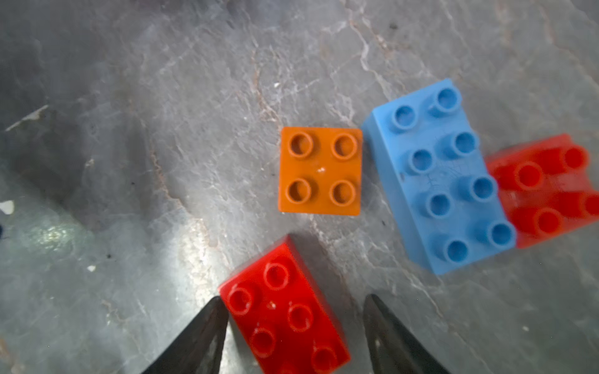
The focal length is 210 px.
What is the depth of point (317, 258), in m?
0.099
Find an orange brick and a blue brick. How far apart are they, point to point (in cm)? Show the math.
Orange brick: at (321, 152), depth ≈ 8.2 cm
Blue brick: at (440, 186), depth ≈ 7.9 cm
Gap across the image ≈ 4.6 cm
Depth gap = 8.2 − 7.9 = 0.3 cm
Total distance = √(gap across the image² + depth gap²) = √(4.6² + 0.3²) = 4.6 cm
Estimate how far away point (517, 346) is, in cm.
9.3
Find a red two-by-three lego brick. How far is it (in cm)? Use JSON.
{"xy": [288, 325], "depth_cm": 8.2}
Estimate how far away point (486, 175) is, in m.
0.074
